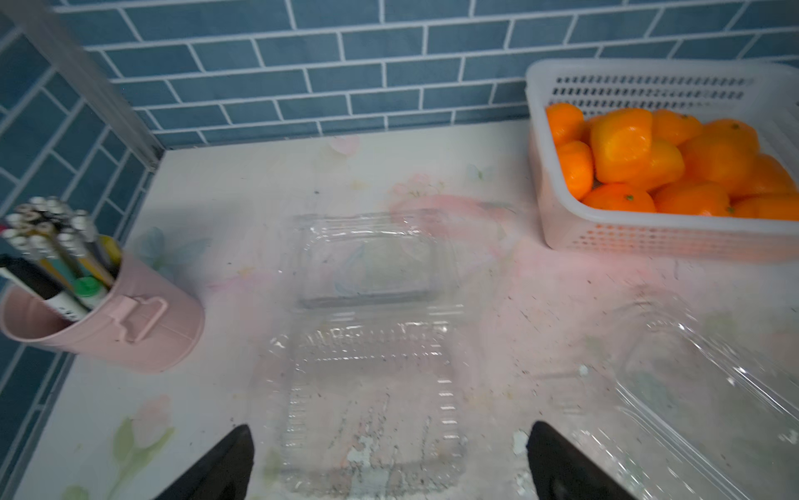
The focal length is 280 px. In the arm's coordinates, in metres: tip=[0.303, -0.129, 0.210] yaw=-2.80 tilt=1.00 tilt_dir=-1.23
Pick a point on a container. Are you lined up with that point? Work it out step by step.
Container: at (142, 328)
Spot straight below the gripper: (391, 437)
Offset right in the picture ≈ -0.233 m
Offset up in the picture ≈ 0.082 m
Picture right, in the arm's axes = (cos(yaw), sin(yaw)) = (cos(-2.80), sin(-2.80)) = (-0.942, -0.335)
Picture up, in the arm's axes = (-sin(yaw), cos(yaw)) = (0.335, -0.942)
Move = offset right × picture right + offset up × picture up = -0.233 × (-0.942, -0.335) + 0.082 × (0.335, -0.942) = (0.247, 0.001) m
New position = tip + move = (0.303, -0.129) + (0.247, 0.001) = (0.550, -0.128) m
Length of the move = √(0.247² + 0.001²) = 0.247 m
Lined up (within 0.02 m)? 0.247 ≥ 0.02, so no
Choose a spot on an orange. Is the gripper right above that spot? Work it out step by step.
Orange: at (622, 129)
Spot straight below the gripper: (391, 437)
Offset right in the picture ≈ 0.251 m
Offset up in the picture ≈ 0.267 m
Picture right, in the arm's axes = (cos(yaw), sin(yaw)) = (cos(-2.80), sin(-2.80)) = (-0.942, -0.335)
Picture up, in the arm's axes = (-sin(yaw), cos(yaw)) = (0.335, -0.942)
Move = offset right × picture right + offset up × picture up = 0.251 × (-0.942, -0.335) + 0.267 × (0.335, -0.942) = (-0.147, -0.336) m
New position = tip + move = (0.303, -0.129) + (-0.147, -0.336) = (0.156, -0.465) m
Length of the move = √((-0.147)² + (-0.336)²) = 0.367 m
Lined up (within 0.02 m)? 0.367 ≥ 0.02, so no
